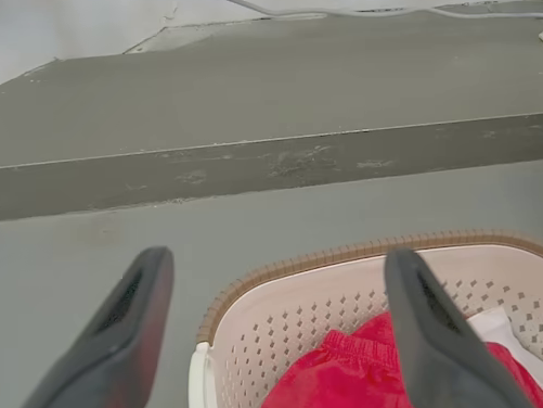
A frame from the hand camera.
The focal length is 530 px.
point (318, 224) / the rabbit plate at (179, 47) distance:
rabbit plate not visible
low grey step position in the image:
(272, 96)
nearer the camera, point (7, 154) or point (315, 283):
point (315, 283)
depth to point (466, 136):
64.9 cm
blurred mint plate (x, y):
can't see any blurred mint plate
